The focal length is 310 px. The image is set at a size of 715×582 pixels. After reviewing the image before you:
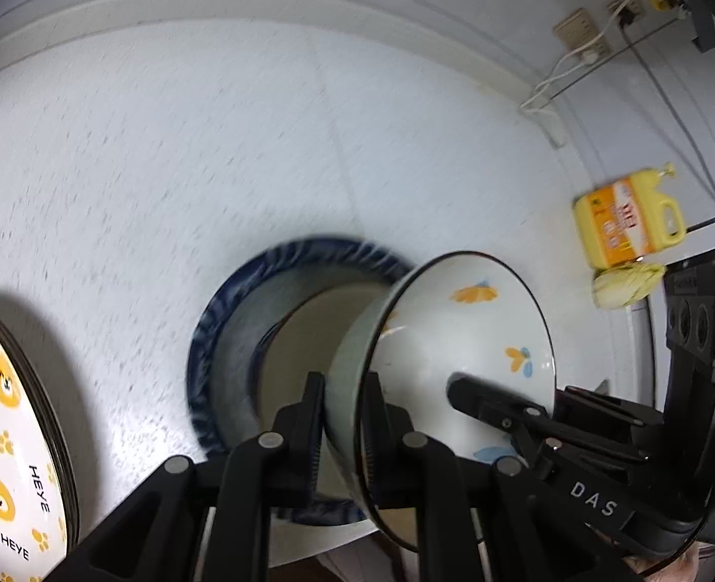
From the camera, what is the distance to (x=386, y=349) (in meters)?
0.166

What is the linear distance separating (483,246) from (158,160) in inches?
13.73

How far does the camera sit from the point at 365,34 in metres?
0.330

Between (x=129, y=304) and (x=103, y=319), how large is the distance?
0.96 inches

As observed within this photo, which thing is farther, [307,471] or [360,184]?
[360,184]

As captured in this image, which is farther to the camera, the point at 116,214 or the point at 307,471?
the point at 116,214

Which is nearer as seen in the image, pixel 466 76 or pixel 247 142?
pixel 247 142

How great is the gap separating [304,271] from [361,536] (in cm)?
22.8

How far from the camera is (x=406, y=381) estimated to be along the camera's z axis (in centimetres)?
16.9

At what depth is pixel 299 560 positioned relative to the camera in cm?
17.8

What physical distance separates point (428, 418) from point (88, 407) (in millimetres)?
234

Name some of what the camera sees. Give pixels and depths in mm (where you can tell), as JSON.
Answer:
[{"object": "yellow jug", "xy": [627, 227]}, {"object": "flowered bowl", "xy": [475, 332], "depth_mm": 167}, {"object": "pale vegetable", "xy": [627, 288]}, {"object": "blue-rimmed plate", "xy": [227, 312], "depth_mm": 181}]

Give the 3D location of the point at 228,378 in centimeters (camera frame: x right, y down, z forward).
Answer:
(-8.4, 5.8, 18.6)

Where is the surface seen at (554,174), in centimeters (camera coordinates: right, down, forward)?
(41.2, -24.3, 51.5)

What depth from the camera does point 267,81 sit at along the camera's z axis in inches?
10.71

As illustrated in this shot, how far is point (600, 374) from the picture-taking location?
0.427m

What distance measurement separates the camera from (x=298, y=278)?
213mm

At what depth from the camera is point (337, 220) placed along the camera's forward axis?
0.865 feet
